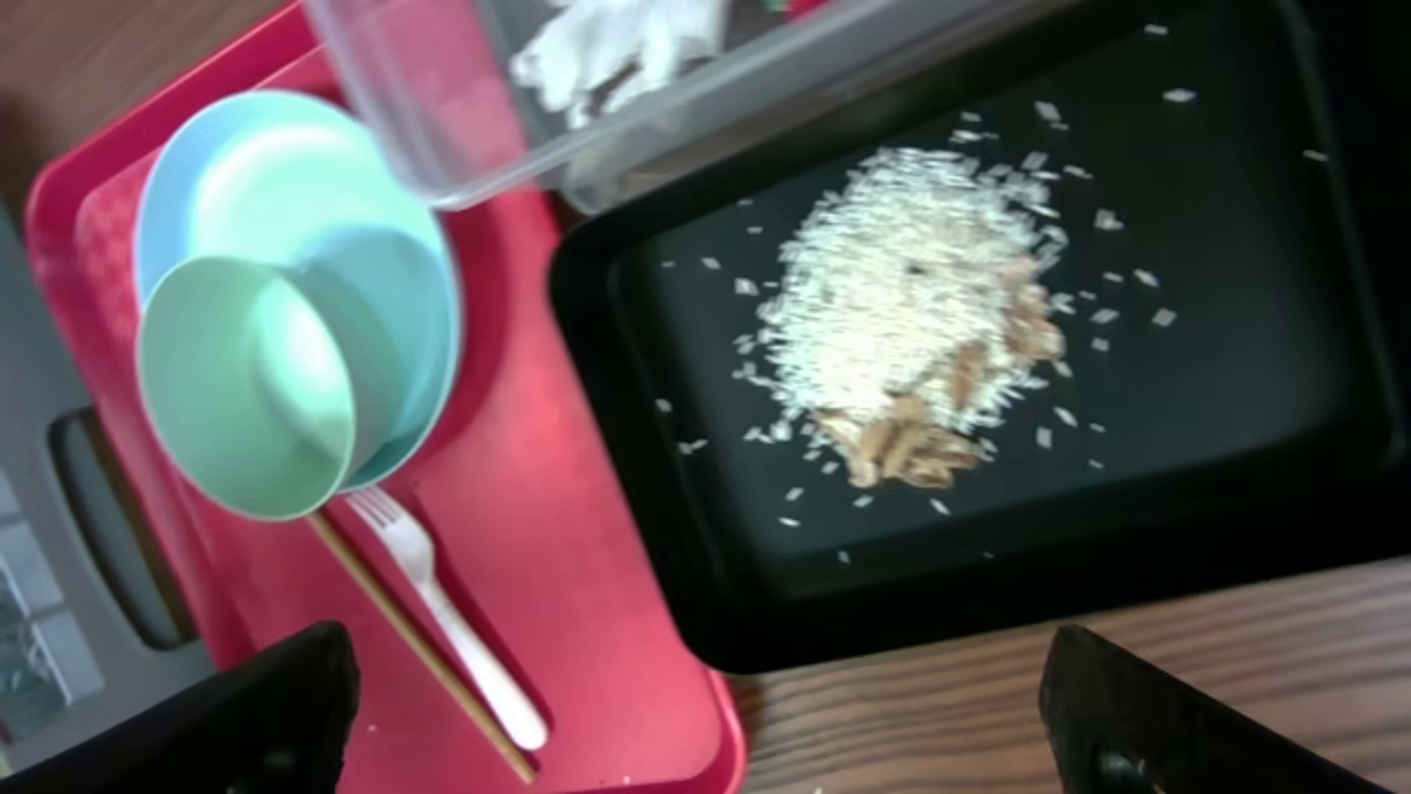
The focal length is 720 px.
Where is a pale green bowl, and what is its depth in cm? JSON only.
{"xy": [267, 360], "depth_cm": 36.0}
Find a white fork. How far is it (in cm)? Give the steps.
Location: (400, 530)
Edges: (368, 488), (543, 745)
Apparent span = √((543 - 368)² + (745 - 488)²) = 311 px
Real span ≈ 15.7 cm
Depth = focal length × real span / apparent span = 720 × 15.7 / 311 = 36.3 cm
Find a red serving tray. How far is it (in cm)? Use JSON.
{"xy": [512, 492], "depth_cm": 34.1}
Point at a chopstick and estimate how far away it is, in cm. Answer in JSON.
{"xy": [349, 561], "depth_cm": 36.8}
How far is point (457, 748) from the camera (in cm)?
38.6
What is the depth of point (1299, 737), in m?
0.267
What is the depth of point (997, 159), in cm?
25.1
